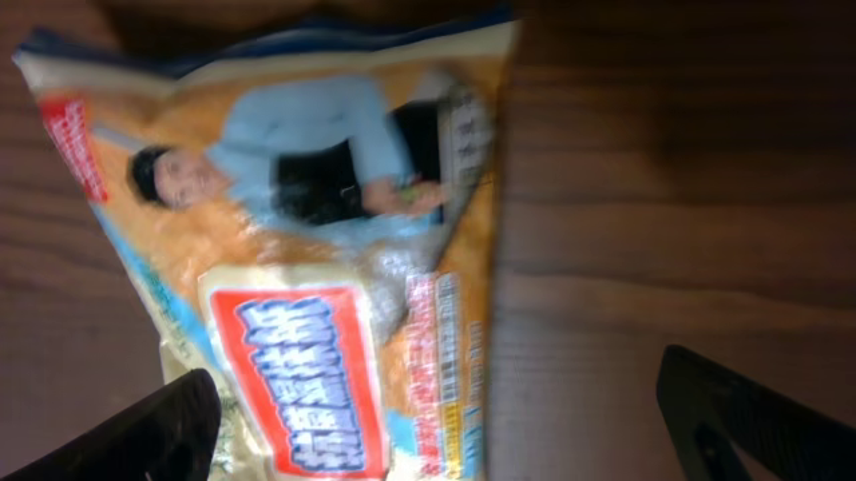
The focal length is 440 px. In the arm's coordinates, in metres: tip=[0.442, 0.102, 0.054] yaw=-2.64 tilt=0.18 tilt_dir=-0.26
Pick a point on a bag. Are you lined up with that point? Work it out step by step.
Bag: at (308, 267)
Spot straight below the gripper: (437, 330)
Error right in the picture: about -0.034 m
Error up in the picture: about 0.019 m
Picture right, in the arm's axes = (cos(yaw), sin(yaw)) = (cos(-2.64), sin(-2.64)) = (-0.877, -0.481)
Picture up, in the arm's axes = (-sin(yaw), cos(yaw)) = (0.481, -0.877)
Move = error right * picture right + error up * picture up = -0.034 * (-0.877, -0.481) + 0.019 * (0.481, -0.877) = (0.039, 0.000) m
New position = tip + move = (0.442, 0.102) + (0.039, 0.000) = (0.481, 0.102) m
Distance to move = sqrt(0.039^2 + 0.000^2) = 0.039 m
Lined up (within 0.02 m)? 0.039 >= 0.02, so no
